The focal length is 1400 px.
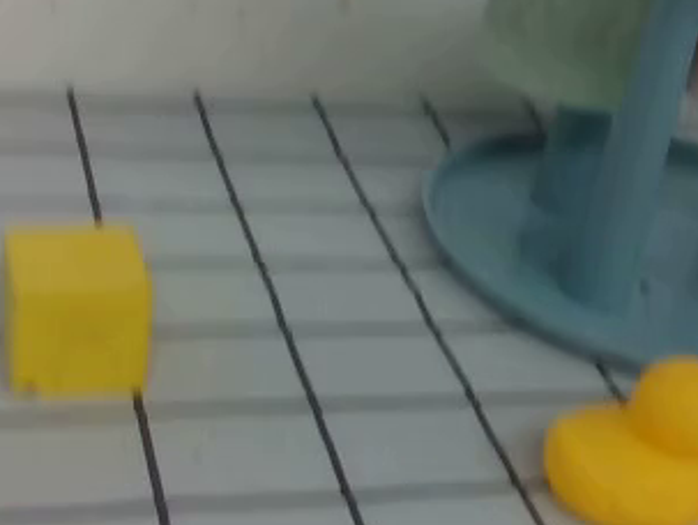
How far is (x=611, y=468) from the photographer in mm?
354

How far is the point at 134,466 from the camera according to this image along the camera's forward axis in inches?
14.06

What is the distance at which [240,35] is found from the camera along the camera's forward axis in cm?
55.8

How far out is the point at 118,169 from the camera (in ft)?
1.627

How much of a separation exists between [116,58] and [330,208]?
0.370 feet

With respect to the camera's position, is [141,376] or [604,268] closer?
[141,376]

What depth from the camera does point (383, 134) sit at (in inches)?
22.09

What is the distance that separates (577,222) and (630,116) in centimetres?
7.5

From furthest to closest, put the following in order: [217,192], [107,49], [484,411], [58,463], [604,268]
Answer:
1. [107,49]
2. [217,192]
3. [604,268]
4. [484,411]
5. [58,463]

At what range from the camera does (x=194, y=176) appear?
502 mm

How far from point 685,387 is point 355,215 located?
171 millimetres

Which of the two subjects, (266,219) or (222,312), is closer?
(222,312)

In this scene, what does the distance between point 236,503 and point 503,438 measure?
82 mm

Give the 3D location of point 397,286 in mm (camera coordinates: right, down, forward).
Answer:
(16, 8, 455)

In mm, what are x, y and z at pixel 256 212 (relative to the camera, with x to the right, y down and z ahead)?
(-31, -17, 485)

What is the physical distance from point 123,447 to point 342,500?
5.7cm

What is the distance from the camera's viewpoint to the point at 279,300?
43.7cm

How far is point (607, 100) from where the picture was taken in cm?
47.6

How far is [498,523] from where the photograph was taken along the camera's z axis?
0.359 metres

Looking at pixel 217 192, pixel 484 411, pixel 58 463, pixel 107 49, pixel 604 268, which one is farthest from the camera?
pixel 107 49

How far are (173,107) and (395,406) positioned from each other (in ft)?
0.653

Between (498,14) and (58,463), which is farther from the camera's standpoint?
(498,14)

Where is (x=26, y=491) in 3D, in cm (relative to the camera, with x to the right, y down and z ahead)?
(-7.7, 5.5, 34.4)
